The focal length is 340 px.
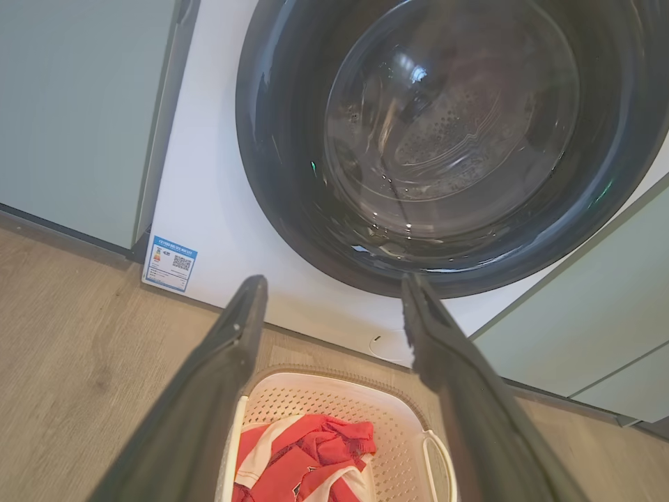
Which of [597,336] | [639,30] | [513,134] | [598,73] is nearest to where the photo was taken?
[639,30]

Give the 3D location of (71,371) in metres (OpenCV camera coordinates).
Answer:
(-0.372, 0.171, 0.484)

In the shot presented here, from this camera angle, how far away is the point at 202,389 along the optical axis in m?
0.071

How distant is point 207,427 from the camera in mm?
67

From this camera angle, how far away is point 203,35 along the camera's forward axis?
34.4 cm

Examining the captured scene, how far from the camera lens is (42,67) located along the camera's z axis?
36.9 centimetres

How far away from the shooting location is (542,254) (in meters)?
0.463

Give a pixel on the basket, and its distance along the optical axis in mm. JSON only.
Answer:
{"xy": [345, 412], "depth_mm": 545}

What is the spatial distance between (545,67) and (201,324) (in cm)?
63.5

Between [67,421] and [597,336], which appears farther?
[597,336]

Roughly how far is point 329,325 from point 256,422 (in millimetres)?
213

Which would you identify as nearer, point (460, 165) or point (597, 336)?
point (460, 165)

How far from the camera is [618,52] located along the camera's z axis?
317 mm

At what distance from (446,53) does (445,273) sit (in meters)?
0.289

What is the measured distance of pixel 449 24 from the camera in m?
0.338

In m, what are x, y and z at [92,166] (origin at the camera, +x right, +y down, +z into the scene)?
(-0.324, -0.113, 0.455)

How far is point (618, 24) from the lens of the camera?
0.983 feet

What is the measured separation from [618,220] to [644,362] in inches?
20.37
